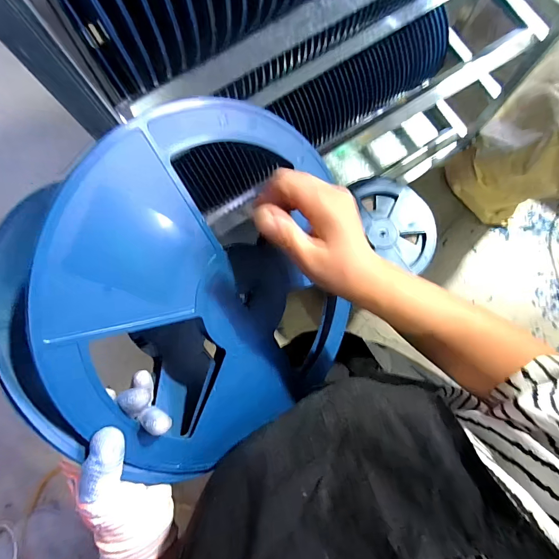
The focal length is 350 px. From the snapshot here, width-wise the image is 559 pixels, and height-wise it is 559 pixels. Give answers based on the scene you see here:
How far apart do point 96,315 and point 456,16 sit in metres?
1.582

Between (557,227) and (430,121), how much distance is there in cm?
61.0

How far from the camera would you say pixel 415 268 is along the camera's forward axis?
1.030m

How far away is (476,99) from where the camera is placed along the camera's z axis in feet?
3.514

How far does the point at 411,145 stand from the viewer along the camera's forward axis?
4.049ft

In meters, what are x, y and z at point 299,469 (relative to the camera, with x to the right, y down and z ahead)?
(0.015, 0.141, 0.254)

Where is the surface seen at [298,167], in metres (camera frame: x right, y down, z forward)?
(0.019, -0.108, 0.351)

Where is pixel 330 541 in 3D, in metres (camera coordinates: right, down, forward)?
(0.030, 0.156, 0.202)

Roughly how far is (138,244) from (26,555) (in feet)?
4.765

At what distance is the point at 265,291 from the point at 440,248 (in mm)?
1172

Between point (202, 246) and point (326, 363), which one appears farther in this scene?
point (326, 363)

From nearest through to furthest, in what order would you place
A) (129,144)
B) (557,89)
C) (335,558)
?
(335,558), (129,144), (557,89)

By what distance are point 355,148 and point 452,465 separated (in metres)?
1.176

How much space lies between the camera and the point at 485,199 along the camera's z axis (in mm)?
1243

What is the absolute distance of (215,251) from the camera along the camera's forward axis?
300mm

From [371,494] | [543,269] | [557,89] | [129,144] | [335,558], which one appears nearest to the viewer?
[335,558]

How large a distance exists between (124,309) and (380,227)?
2.969 ft

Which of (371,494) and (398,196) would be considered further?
(398,196)

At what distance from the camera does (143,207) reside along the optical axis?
10.12 inches

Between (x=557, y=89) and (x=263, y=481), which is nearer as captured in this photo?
(x=263, y=481)

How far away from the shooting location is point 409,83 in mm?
1108

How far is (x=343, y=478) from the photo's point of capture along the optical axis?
23.9cm

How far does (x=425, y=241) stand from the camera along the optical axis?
104.7 centimetres
